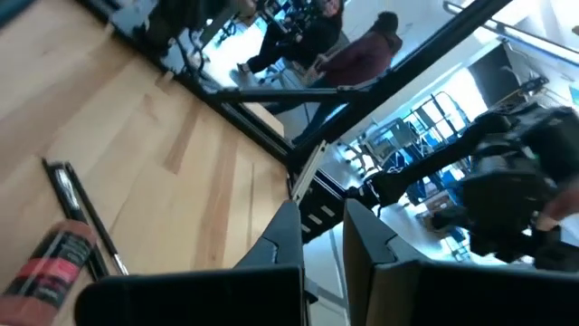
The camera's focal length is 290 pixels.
> What's the 3D distance the spot at x=523, y=23 to the spot at x=245, y=118?
A. 409.8cm
B. 248.4cm
A.
> How far from the camera would you say the spot at x=109, y=149 is?
A. 60.0cm
B. 107.8cm
C. 193.7cm
D. 33.4cm
D.
> Which of the spot at x=474, y=67 and the spot at x=375, y=307 is at the greater distance from the camera?
A. the spot at x=375, y=307
B. the spot at x=474, y=67
B.
> What's the as-the-crow-flies distance from the spot at x=25, y=110 to the spot at x=474, y=67?
A. 535.3cm
B. 1176.2cm
C. 243.6cm
D. 110.9cm
A.
